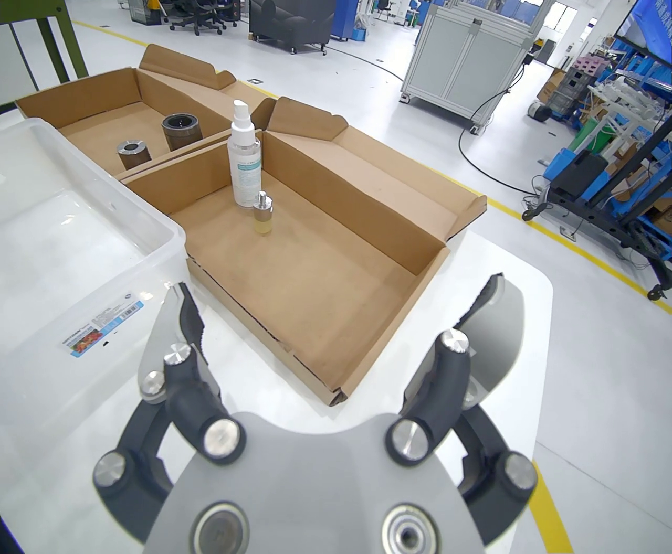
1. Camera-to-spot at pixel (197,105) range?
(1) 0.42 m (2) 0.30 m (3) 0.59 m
1
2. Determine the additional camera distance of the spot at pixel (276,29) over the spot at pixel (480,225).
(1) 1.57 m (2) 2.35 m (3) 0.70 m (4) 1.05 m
1
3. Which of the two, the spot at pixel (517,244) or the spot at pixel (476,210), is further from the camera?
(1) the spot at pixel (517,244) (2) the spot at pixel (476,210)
1
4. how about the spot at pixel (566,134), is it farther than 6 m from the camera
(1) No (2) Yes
1
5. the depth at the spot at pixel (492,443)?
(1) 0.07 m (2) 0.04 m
1
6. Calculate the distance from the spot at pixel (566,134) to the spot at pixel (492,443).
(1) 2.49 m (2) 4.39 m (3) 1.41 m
2
